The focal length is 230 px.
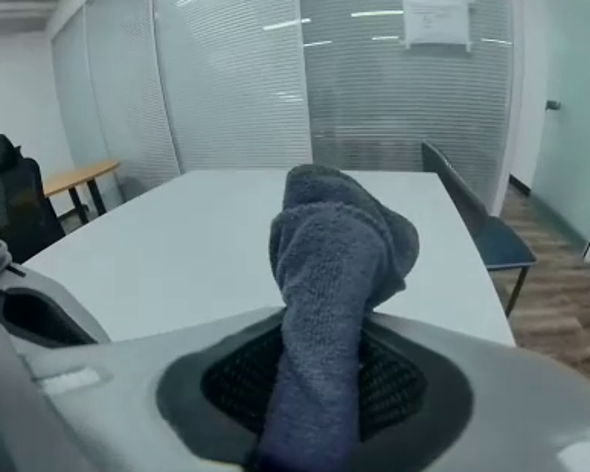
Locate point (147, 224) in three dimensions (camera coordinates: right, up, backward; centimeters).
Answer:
(-38.8, 2.0, -55.9)

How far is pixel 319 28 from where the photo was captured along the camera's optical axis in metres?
0.930

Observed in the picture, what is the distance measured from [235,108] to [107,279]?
1.333 meters

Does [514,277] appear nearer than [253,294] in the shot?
No

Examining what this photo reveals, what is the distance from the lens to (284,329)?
9.2 centimetres

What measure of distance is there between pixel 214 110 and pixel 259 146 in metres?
0.429

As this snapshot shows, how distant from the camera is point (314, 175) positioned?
11.5 cm

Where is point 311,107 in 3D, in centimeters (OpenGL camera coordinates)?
(9.1, 74.0, -119.7)

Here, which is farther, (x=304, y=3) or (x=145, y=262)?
(x=304, y=3)

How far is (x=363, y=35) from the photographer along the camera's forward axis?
88.8cm

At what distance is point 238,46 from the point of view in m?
1.112

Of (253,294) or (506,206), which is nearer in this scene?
(253,294)

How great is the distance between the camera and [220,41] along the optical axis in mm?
1127

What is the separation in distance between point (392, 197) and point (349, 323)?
549 millimetres

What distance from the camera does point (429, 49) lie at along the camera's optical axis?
820mm

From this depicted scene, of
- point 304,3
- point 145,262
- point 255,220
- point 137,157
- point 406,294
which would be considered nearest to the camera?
point 406,294

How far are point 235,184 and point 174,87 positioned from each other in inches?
52.25

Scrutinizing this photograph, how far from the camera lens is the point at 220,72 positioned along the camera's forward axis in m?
1.240

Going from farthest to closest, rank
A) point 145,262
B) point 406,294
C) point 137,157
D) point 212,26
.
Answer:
point 137,157 > point 212,26 > point 145,262 > point 406,294

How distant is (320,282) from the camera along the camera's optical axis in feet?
0.303

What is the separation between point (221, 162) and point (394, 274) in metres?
1.692

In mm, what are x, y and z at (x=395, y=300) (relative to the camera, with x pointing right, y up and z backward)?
(134, -91, -298)

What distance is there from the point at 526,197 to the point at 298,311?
3661 mm
